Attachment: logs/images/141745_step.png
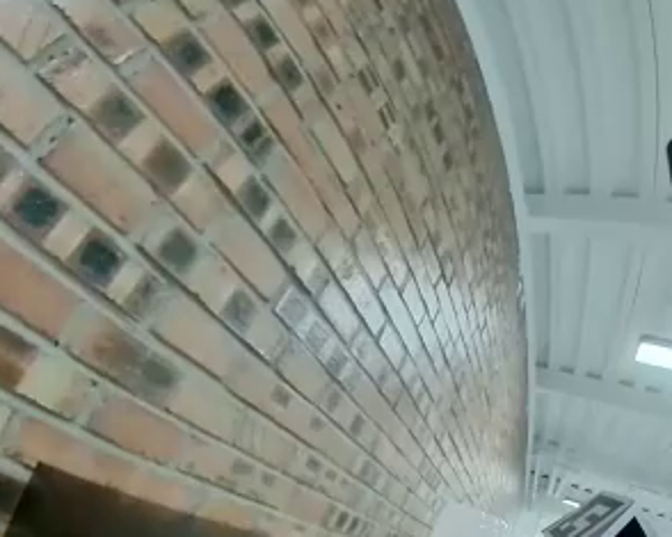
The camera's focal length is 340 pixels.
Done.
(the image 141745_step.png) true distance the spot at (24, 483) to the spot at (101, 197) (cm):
29.2
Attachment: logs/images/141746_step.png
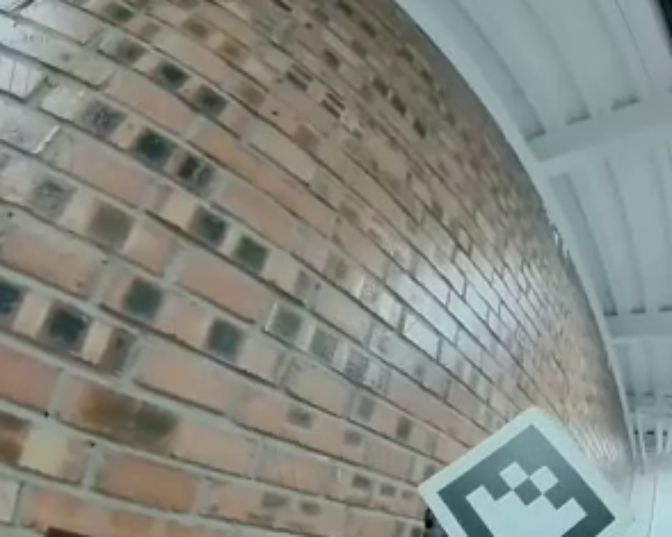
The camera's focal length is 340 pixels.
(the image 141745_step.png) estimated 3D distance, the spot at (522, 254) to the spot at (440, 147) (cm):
103.6
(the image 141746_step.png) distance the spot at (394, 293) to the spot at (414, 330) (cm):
8.2
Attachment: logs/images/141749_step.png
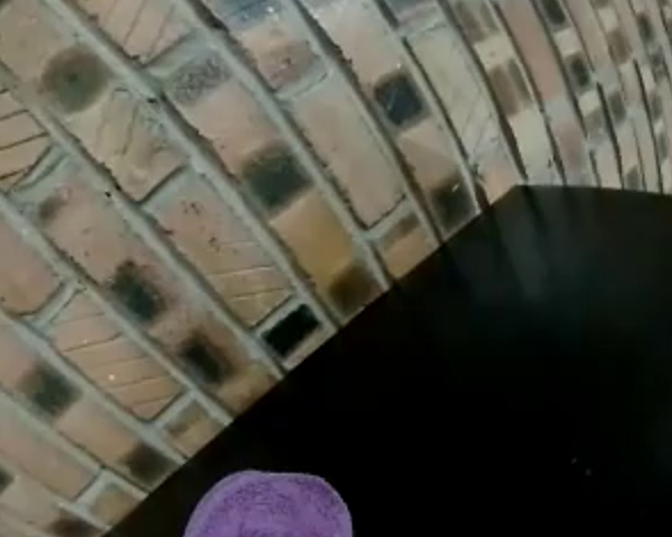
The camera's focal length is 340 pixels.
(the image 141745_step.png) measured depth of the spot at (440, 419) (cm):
96.9
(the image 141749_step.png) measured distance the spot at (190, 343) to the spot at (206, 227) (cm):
8.9
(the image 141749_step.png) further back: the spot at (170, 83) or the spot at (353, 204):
spot at (353, 204)
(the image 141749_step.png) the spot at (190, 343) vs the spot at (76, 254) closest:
spot at (76, 254)
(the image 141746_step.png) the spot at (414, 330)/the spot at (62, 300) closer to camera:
spot at (62, 300)
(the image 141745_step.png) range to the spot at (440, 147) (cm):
88.1
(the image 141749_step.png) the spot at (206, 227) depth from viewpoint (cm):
24.6
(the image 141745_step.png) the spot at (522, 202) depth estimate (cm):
160.6
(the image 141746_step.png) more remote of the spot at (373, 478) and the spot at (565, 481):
spot at (373, 478)
